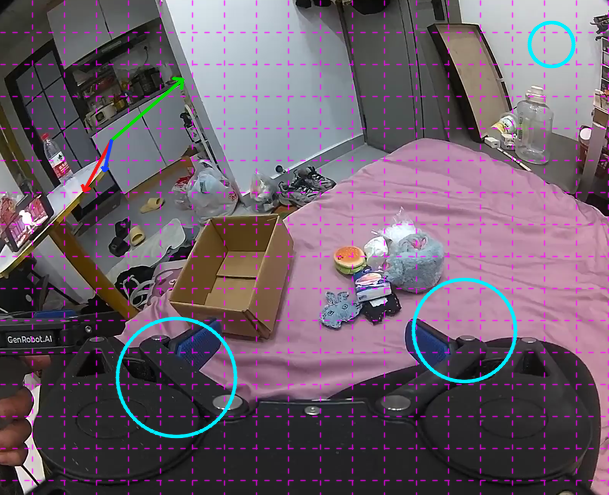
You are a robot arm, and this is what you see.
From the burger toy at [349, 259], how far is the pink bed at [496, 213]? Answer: Approx. 30.6 cm
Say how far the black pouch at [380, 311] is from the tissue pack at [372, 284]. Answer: Approx. 4.1 cm
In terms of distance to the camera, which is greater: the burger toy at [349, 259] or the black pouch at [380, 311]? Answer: The burger toy
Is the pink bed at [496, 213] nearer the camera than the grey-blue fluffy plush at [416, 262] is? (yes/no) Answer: No
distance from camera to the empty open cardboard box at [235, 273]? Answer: Approx. 54.3 cm
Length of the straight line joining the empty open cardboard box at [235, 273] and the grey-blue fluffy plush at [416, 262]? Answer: Approx. 33.5 cm
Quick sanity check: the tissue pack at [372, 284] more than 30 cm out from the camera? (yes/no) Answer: Yes
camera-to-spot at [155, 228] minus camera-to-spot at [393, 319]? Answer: Approx. 129.0 cm
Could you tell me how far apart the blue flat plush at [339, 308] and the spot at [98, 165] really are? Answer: Approx. 85.4 cm
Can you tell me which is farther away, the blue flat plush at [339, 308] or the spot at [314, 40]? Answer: The spot at [314, 40]
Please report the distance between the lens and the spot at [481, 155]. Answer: Approx. 60.0 cm
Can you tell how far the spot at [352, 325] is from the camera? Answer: Approx. 40.4 cm
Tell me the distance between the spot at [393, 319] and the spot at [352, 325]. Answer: Approx. 6.1 cm
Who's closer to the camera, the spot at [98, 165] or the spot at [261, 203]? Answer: The spot at [98, 165]
